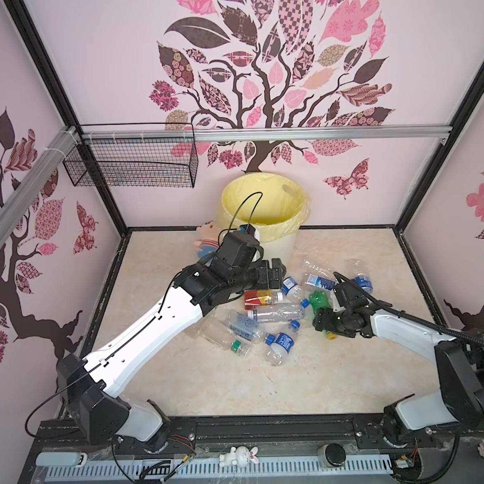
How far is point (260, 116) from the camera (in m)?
0.922
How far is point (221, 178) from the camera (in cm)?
105.4
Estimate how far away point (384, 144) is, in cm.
102.0
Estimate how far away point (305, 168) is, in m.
1.077
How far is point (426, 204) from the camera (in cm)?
113.1
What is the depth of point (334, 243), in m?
1.195
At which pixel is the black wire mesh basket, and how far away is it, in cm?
(156, 158), 123.4 cm
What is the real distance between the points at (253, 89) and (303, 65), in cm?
15.0
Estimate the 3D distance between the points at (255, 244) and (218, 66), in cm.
57.0
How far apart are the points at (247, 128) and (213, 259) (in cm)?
58.5
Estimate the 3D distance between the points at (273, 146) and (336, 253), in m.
0.477
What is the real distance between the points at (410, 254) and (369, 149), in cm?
47.9
